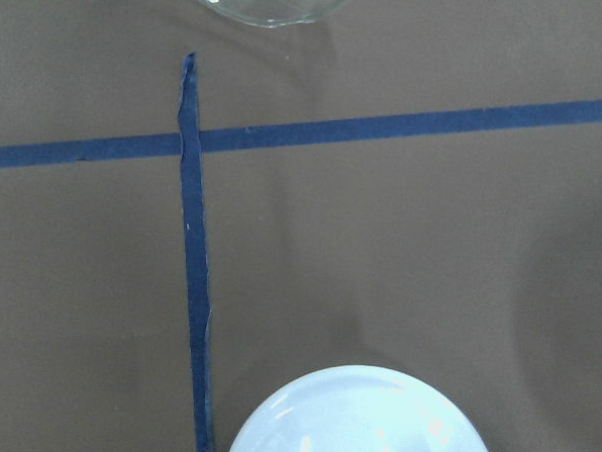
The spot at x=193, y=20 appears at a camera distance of 0.205m.
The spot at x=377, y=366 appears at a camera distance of 0.195m.
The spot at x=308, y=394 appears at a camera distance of 0.187m.
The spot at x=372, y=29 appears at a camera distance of 0.204m.
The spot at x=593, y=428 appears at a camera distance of 0.192m.
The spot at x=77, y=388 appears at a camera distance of 0.197m.
